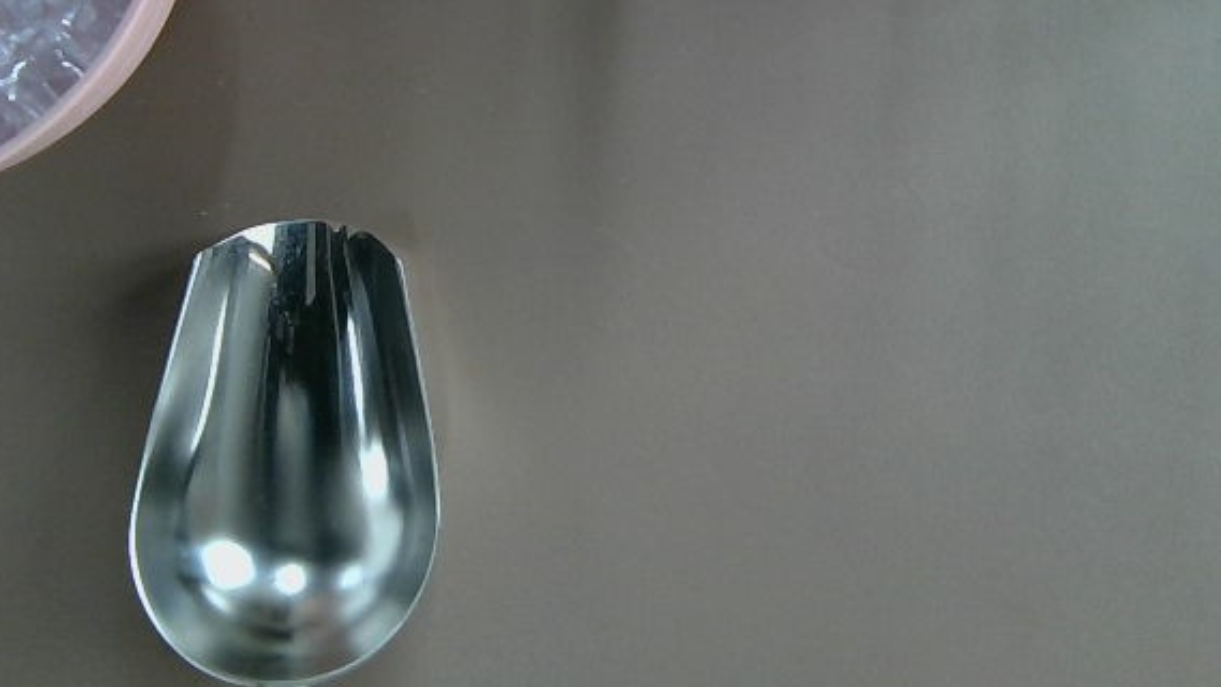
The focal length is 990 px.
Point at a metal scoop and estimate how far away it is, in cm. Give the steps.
Position in the image: (284, 527)
Edge pixels: (149, 438), (436, 504)
Size in the image = √((436 − 149)² + (504 − 438)²) = 294 px
Real size ≈ 9.4 cm
Distance = focal length × real size / size in the image = 990 × 9.4 / 294 = 31.7 cm
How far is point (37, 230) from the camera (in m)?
0.35
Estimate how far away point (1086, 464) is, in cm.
36.5
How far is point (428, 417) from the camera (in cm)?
32.8
